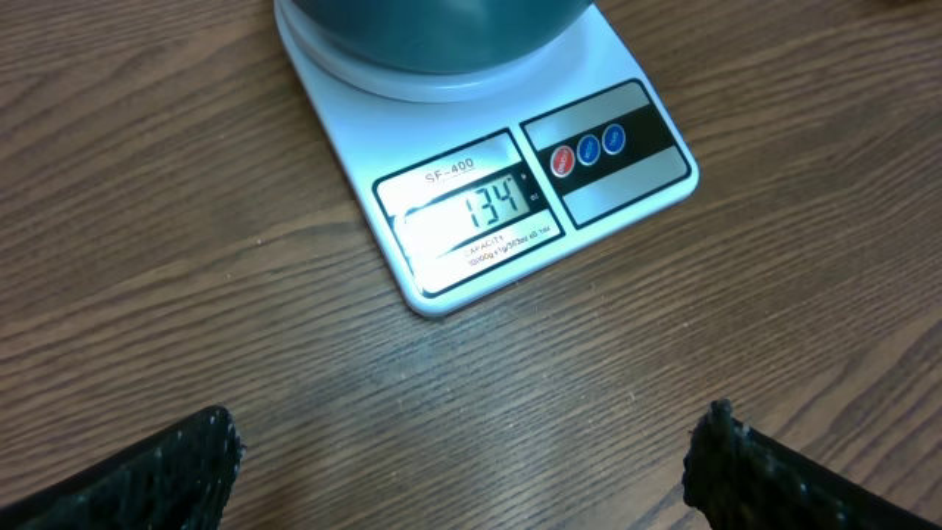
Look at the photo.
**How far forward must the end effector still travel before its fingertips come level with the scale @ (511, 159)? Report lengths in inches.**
5.6 inches

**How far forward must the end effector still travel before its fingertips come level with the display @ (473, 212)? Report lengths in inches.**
4.9 inches

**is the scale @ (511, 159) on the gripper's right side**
yes

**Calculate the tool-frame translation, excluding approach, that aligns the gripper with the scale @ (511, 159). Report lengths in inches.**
right: 0.7 inches and up: 0.8 inches

